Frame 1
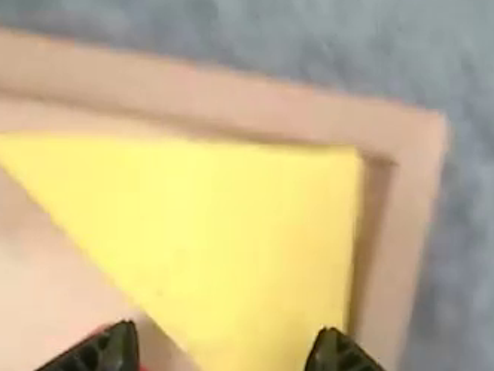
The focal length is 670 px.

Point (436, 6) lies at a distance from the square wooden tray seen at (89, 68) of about 0.074 m.
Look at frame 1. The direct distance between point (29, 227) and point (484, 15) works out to 0.104 m.
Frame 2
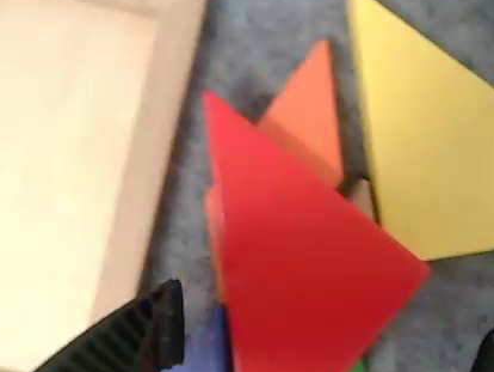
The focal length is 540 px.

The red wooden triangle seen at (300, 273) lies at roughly 0.129 m from the camera.
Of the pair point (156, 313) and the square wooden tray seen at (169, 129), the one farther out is the square wooden tray seen at (169, 129).
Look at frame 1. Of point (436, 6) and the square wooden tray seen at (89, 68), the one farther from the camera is point (436, 6).
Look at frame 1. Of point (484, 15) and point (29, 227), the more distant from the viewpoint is point (484, 15).
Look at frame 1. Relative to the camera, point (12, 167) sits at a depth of 0.125 m.
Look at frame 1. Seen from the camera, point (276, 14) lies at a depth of 0.143 m.
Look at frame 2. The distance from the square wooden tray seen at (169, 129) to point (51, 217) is 0.041 m.
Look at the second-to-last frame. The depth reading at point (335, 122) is 0.143 m.
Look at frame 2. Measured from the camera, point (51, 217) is 0.146 m away.
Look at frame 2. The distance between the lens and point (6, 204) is 0.145 m.
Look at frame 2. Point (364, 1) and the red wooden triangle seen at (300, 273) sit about 0.069 m from each other.
